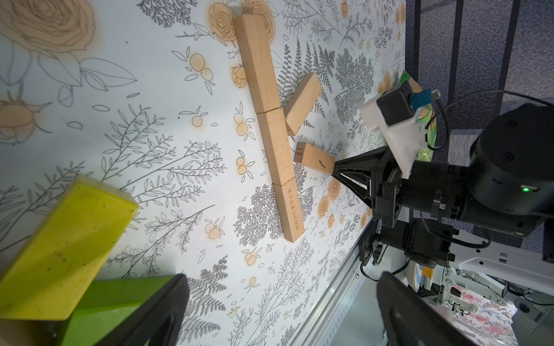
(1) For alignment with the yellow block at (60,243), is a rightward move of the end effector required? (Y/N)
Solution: N
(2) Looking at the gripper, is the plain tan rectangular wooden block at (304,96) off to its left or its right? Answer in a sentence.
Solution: It's right for the plain tan rectangular wooden block at (304,96).
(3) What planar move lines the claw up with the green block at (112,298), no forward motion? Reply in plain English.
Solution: 9.8 cm to the left and 2.6 cm down to line up with the green block at (112,298).
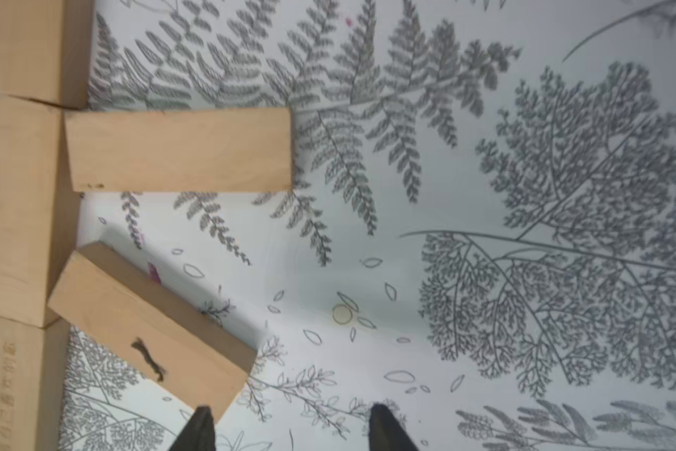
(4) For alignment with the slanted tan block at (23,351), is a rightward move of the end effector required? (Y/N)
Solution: N
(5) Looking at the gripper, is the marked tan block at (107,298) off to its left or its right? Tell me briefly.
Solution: It's left for the marked tan block at (107,298).
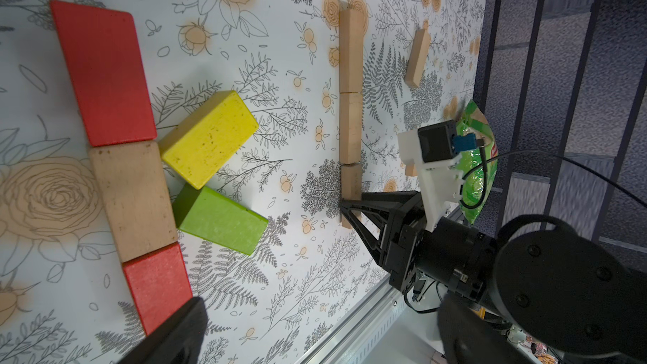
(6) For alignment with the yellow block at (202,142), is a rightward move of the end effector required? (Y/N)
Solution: N
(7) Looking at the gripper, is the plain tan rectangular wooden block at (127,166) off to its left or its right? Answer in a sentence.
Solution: It's left for the plain tan rectangular wooden block at (127,166).
